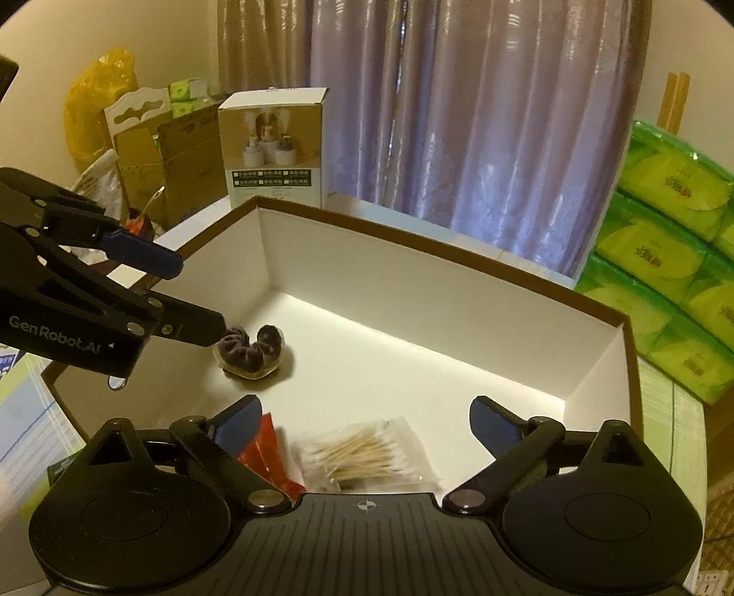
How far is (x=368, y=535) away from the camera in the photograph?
0.048m

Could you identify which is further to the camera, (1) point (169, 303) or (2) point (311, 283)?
(2) point (311, 283)

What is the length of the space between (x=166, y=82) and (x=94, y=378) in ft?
5.831

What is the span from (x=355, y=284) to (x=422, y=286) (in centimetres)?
6.6

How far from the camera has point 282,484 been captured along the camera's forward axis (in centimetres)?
21.3

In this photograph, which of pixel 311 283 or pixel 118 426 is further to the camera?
pixel 311 283

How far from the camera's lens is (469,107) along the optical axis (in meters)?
1.048

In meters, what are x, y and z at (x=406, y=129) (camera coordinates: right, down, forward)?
(0.152, -0.709, 1.156)

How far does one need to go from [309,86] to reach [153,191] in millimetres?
784

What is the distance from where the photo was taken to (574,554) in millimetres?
37

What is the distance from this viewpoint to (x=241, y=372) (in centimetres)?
26.7

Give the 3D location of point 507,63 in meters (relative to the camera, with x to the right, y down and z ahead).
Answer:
(0.478, -0.862, 0.854)

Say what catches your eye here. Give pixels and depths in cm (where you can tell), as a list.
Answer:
- red packet [269, 452]: 22.4 cm
- white-and-tan product box [275, 147]: 38.4 cm
- yellow bag [99, 101]
- dark velvet scrunchie [251, 351]: 27.2 cm

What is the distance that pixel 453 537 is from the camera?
0.154ft

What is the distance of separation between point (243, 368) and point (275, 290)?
0.131 m

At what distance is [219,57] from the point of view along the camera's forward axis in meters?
1.264

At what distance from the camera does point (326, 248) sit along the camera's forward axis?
301 millimetres
